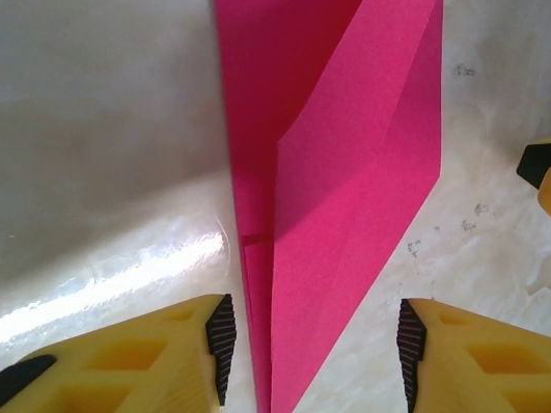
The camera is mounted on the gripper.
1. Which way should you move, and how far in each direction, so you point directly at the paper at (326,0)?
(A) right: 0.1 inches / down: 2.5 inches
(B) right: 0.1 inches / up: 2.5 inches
B
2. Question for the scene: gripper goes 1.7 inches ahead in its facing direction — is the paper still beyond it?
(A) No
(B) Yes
B
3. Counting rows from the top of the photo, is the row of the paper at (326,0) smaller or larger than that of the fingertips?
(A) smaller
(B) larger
A
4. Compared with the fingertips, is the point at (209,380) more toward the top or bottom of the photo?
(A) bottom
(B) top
A
